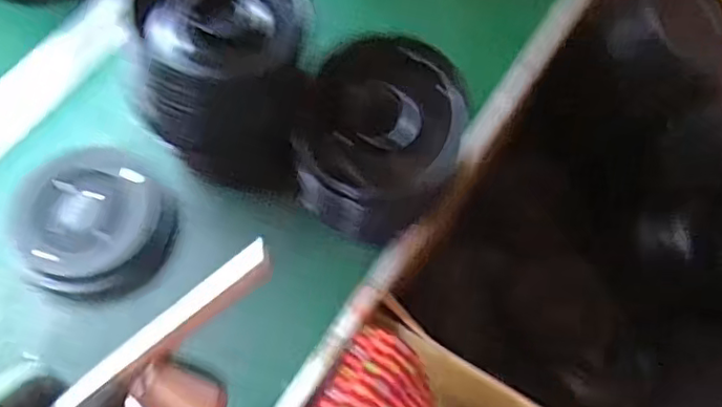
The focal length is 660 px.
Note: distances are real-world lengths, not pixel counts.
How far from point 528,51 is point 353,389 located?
35.7 cm

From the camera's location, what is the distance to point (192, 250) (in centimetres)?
52.4

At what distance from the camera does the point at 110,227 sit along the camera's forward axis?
0.511 metres

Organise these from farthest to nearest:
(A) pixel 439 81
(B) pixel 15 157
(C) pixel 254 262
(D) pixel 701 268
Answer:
(D) pixel 701 268 → (B) pixel 15 157 → (A) pixel 439 81 → (C) pixel 254 262

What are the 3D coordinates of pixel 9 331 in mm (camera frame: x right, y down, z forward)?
(-263, 96, 492)

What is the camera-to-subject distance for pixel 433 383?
54.2cm

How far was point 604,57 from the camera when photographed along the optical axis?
2.233 ft

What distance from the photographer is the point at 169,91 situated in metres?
0.462

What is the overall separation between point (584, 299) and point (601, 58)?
0.270 meters

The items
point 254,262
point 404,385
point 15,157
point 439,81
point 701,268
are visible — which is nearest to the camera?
point 254,262

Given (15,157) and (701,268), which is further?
(701,268)

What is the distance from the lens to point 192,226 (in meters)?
0.527

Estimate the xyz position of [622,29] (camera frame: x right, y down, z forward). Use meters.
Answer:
(0.264, -0.175, 0.662)

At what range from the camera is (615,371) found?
30.30 inches

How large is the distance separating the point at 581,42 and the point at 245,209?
39.4 cm

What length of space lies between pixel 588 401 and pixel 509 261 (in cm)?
19.2

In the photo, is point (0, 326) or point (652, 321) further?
point (652, 321)

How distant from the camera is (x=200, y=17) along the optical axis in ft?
1.461

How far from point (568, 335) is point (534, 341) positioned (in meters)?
0.039

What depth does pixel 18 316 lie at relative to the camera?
0.494 metres

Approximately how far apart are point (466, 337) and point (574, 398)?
5.70 inches

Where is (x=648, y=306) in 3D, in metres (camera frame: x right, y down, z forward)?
(0.323, 0.116, 0.741)
